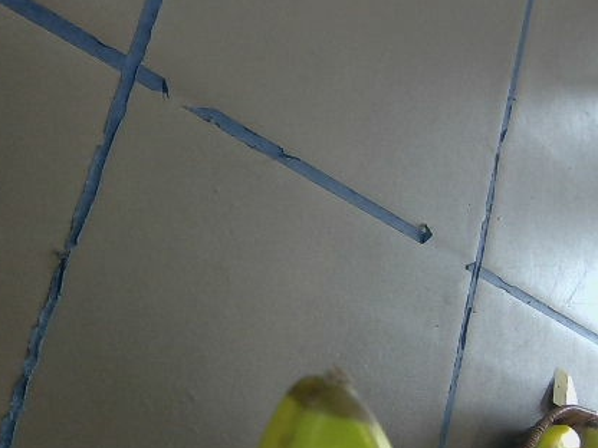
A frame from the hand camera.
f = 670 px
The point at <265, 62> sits 43.1 cm from the camera.
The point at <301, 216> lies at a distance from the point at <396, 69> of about 15.7 cm.
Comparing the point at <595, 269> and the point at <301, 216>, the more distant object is the point at <595, 269>.
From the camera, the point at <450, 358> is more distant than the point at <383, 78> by 8.1 cm.
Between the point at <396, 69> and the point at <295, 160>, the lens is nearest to the point at <295, 160>.
